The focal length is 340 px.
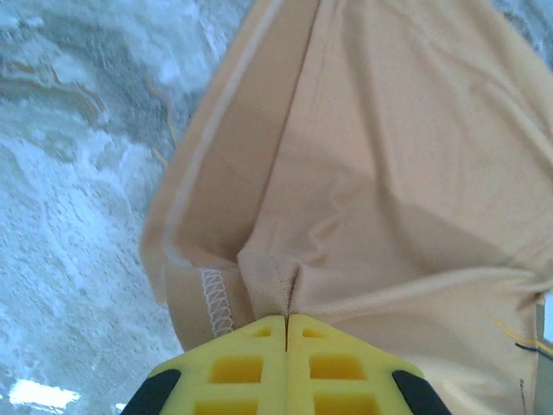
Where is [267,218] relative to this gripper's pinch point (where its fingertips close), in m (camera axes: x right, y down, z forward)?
(-0.010, -0.028, 0.131)

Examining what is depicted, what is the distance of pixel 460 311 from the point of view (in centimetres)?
26.5

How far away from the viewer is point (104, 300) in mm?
194

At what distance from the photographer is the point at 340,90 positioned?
0.795 feet

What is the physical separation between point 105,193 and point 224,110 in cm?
8.7

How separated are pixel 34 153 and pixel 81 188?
3.0cm

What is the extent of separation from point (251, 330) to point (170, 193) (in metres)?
0.142

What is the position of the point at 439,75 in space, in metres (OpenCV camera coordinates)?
(0.126, -0.105, 0.267)

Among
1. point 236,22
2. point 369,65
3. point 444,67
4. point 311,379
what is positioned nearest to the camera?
point 311,379

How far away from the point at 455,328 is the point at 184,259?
8.40 inches

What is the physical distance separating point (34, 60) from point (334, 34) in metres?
0.188

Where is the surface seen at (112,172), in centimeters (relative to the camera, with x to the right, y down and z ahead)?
(-9.8, -2.1, 19.6)

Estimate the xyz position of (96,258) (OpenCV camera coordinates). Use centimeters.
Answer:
(-10.5, 2.9, 19.3)

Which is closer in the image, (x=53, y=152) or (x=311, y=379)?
(x=311, y=379)

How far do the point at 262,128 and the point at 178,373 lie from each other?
7.17 inches

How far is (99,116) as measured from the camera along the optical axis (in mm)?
195

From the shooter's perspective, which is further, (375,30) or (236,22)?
(375,30)

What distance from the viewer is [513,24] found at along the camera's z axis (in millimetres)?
304

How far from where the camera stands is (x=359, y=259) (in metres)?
0.245

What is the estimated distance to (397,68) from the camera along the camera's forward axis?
0.256 m

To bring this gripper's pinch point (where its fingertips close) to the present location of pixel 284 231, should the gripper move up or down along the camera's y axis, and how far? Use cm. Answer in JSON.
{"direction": "up", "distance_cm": 2.0}

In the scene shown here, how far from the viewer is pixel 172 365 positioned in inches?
2.56

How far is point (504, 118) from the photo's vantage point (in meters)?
0.285

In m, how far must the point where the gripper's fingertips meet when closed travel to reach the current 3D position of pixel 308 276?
0.130

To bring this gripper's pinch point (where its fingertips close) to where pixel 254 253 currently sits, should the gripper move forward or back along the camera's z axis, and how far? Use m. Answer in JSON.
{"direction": "forward", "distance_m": 0.124}

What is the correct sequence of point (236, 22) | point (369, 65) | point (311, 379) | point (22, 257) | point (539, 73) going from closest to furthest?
point (311, 379) → point (22, 257) → point (236, 22) → point (369, 65) → point (539, 73)

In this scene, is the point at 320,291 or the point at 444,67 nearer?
the point at 320,291
